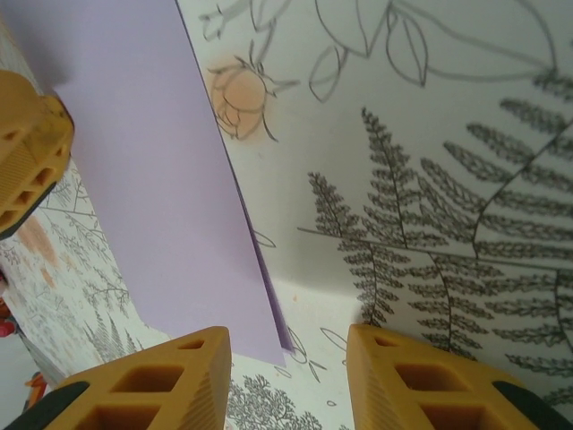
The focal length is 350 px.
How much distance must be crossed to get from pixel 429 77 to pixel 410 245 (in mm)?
32

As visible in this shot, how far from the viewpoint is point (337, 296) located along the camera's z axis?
9.2cm

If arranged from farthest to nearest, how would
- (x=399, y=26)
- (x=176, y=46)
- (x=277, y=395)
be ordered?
(x=277, y=395) > (x=176, y=46) > (x=399, y=26)

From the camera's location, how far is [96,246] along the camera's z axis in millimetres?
186

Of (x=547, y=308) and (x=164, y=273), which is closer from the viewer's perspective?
(x=547, y=308)

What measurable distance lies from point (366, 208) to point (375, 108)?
0.068ft

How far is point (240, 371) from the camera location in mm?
145

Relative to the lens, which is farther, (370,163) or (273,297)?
(273,297)

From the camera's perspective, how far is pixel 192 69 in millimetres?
88

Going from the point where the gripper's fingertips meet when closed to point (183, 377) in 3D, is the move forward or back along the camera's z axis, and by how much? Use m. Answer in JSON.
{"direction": "back", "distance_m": 0.027}

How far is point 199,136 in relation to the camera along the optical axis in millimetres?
98

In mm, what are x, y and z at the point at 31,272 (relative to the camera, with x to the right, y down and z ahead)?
(-233, 53, 319)

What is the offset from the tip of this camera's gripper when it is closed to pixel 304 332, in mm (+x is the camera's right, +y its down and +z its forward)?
(5, 2, 14)

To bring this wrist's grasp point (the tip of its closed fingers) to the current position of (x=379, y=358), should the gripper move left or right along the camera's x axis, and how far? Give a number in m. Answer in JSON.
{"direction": "right", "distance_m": 0.018}

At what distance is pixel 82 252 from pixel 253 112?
0.557ft

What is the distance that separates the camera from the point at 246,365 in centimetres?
13.9

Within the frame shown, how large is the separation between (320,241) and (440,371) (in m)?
0.037

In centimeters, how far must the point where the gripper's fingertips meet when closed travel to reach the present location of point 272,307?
1.9

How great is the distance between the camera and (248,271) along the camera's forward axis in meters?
0.111

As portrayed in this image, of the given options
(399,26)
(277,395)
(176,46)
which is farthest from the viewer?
(277,395)

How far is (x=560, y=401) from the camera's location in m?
0.067

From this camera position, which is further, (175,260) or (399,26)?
(175,260)

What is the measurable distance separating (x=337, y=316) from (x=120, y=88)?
0.096m

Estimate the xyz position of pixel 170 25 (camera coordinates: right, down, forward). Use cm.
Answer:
(-2.9, -4.7, 8.7)

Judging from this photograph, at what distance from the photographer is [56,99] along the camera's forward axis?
0.140 metres

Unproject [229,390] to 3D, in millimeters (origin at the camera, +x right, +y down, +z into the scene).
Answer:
(-26, 80, 159)

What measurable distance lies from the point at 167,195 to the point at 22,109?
53 mm
